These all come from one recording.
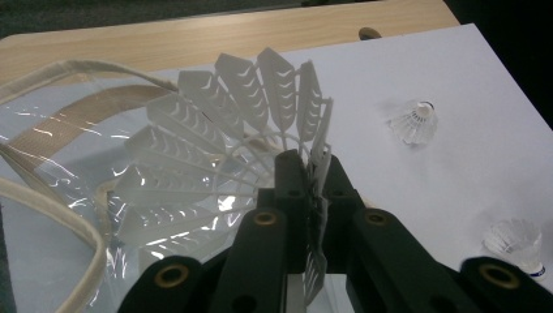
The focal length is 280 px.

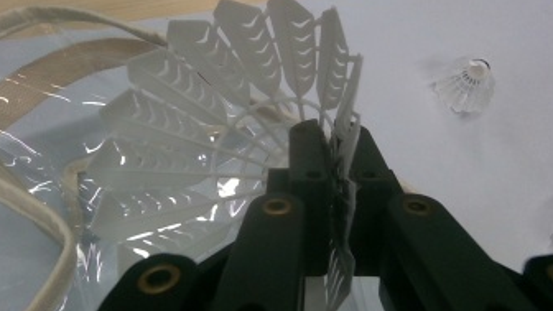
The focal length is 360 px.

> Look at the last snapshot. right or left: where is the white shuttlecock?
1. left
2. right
2.
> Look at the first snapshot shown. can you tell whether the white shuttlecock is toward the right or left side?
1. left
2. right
2.
